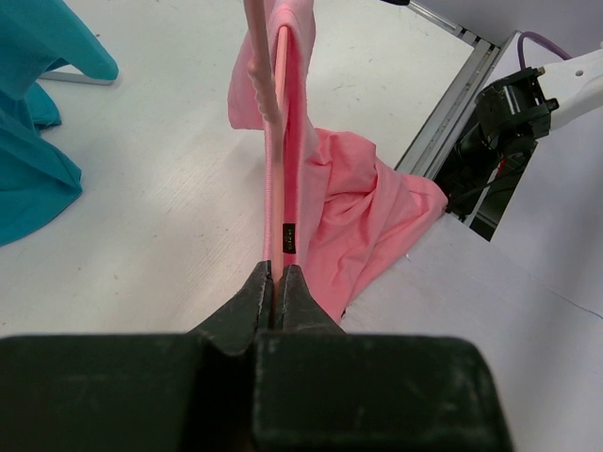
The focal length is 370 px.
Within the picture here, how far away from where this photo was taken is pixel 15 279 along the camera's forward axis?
0.430 meters

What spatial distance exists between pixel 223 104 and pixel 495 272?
1.493 ft

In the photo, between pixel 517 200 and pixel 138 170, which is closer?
pixel 138 170

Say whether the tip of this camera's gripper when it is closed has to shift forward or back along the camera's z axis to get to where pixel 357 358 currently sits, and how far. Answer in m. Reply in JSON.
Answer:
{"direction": "back", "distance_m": 0.116}

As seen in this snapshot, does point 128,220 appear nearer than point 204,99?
Yes

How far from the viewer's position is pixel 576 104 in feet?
1.324

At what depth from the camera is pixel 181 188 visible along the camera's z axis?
0.493 meters

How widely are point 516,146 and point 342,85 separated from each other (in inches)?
10.56

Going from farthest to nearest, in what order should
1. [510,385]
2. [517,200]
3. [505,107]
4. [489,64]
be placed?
[489,64] > [517,200] > [510,385] > [505,107]

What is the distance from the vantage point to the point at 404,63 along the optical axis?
0.611 meters

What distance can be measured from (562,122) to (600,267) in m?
0.251

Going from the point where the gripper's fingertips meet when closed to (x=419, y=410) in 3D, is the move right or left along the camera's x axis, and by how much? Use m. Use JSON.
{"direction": "right", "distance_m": 0.016}

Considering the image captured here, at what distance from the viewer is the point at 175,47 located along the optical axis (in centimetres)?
56.5

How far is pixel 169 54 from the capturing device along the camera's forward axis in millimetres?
559

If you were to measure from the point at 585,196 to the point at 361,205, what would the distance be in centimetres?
38.5

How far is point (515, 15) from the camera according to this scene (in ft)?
2.092

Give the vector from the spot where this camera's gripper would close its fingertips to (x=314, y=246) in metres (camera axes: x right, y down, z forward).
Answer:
(0.030, 0.004, 0.317)

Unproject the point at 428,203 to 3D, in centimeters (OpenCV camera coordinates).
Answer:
(18.3, -3.5, 50.5)

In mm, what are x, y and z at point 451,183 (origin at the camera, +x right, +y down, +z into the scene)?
(230, -68, 538)

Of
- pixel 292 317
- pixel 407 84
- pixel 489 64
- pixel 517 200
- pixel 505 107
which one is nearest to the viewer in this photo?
pixel 292 317

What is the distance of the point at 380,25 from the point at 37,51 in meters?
0.537

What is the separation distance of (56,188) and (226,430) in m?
0.484

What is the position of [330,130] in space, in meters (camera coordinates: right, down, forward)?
(0.053, -0.148, 0.550)

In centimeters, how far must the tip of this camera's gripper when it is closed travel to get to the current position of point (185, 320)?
32.9

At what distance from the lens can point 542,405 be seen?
0.462 m

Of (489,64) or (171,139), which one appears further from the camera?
(489,64)

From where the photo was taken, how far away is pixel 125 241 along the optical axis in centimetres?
46.1
